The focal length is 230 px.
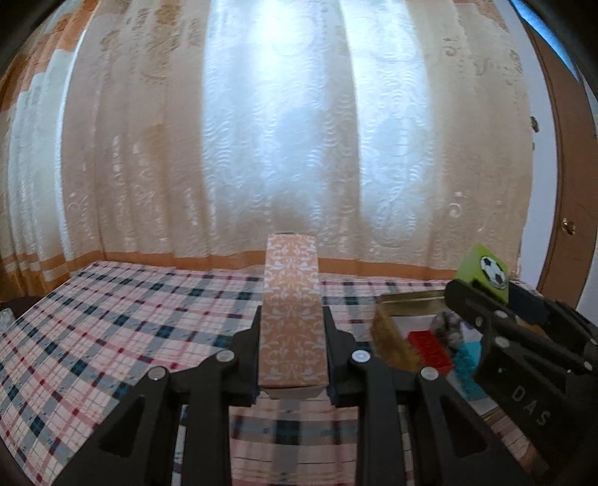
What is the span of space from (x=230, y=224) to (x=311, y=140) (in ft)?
0.663

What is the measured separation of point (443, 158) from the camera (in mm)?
332

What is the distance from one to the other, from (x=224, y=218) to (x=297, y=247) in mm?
310

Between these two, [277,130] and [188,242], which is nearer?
[277,130]

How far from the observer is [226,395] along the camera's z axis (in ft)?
0.214

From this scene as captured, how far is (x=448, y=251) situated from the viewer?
15.48 inches

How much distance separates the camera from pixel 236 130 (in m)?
0.333

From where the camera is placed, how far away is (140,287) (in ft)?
1.136

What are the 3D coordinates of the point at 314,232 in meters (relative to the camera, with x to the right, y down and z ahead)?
(0.039, -0.041, 0.398)

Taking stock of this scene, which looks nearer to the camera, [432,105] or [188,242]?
[432,105]

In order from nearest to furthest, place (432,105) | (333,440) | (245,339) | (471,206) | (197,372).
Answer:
(197,372), (245,339), (333,440), (432,105), (471,206)

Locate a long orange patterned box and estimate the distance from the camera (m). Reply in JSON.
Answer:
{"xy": [290, 318], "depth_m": 0.089}

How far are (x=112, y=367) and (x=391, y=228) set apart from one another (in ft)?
1.542

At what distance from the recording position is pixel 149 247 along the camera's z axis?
0.422 metres

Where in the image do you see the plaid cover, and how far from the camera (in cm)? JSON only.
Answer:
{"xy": [112, 329], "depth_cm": 23.3}

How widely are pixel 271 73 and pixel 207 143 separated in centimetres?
17.9

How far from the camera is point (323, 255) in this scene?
0.415 m

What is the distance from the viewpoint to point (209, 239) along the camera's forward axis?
0.403 m

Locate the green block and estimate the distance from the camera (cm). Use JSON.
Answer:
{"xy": [485, 270], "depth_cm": 10.2}

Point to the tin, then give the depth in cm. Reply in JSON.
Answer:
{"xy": [392, 333], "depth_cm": 21.0}

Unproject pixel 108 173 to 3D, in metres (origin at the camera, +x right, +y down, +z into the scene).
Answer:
(-0.399, -0.179, 0.351)
